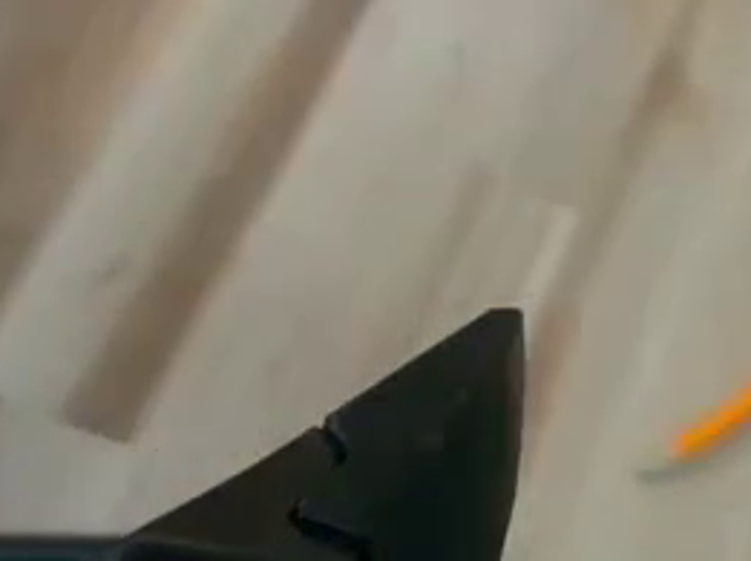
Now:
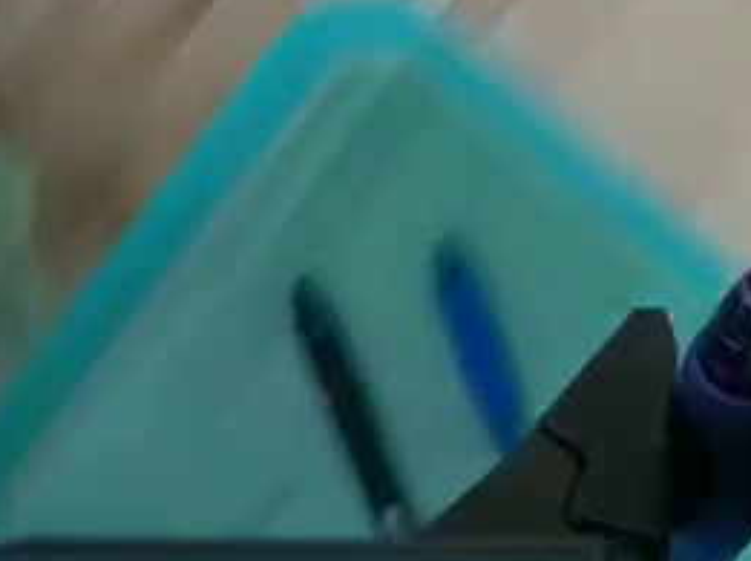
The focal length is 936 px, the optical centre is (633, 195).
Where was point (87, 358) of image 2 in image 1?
out of view
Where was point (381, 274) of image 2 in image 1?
out of view
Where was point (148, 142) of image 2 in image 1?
out of view
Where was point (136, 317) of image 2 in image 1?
out of view
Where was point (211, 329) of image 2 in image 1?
out of view
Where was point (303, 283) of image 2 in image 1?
out of view
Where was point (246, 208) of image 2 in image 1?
out of view
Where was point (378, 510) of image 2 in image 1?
out of view
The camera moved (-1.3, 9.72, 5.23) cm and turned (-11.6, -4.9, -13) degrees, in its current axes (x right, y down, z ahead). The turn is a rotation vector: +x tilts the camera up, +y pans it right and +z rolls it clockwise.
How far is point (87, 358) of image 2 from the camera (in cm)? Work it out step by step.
In image 1: out of view, so can't triangulate
Depth ~ 23.2 cm
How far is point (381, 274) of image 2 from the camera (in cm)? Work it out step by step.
In image 1: out of view, so can't triangulate
Depth ~ 24.6 cm
